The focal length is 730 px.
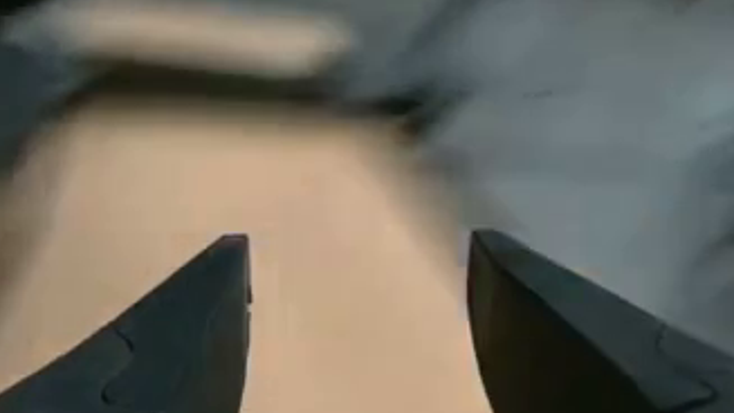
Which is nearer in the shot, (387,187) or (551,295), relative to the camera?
(551,295)

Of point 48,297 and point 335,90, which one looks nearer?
point 48,297

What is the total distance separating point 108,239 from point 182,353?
1.406 ft

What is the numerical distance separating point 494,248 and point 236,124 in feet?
1.869

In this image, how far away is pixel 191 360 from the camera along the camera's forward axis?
66 mm

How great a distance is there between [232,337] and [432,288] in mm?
508

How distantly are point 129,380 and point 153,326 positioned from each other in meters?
0.011

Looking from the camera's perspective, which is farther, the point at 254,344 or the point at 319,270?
the point at 319,270

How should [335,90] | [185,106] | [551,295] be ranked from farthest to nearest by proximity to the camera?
[335,90] → [185,106] → [551,295]

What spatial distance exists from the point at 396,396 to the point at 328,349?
0.052 metres

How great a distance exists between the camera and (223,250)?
96 millimetres

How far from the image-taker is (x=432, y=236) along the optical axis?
637 mm

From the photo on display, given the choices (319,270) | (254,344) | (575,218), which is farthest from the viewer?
(575,218)

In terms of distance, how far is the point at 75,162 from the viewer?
50.7 cm

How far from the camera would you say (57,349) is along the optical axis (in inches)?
15.14

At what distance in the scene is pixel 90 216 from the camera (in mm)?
472

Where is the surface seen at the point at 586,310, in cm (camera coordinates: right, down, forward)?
(2.3, 1.1, 8.1)

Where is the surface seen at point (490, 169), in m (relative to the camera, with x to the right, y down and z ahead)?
(0.433, -0.138, 2.643)

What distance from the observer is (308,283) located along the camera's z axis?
0.524 metres

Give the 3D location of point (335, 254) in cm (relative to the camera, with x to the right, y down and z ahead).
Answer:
(-2.6, 3.7, 56.6)

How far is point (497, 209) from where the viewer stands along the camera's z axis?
249.6 centimetres

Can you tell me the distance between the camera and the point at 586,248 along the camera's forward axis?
96.25 inches

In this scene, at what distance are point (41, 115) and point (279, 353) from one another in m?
0.219
